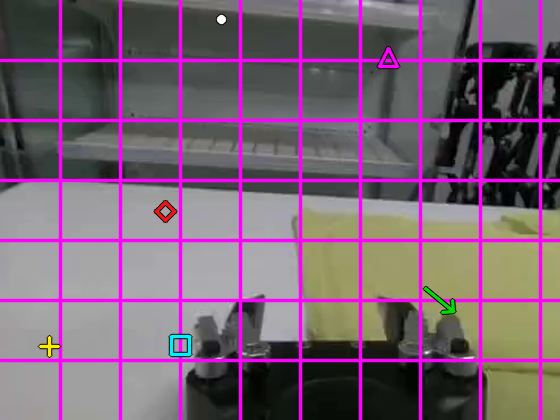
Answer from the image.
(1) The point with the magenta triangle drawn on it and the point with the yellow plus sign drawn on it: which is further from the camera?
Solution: the point with the magenta triangle drawn on it
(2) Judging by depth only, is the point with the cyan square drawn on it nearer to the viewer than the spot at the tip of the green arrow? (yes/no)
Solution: yes
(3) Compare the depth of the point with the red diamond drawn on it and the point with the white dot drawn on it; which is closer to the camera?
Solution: the point with the red diamond drawn on it
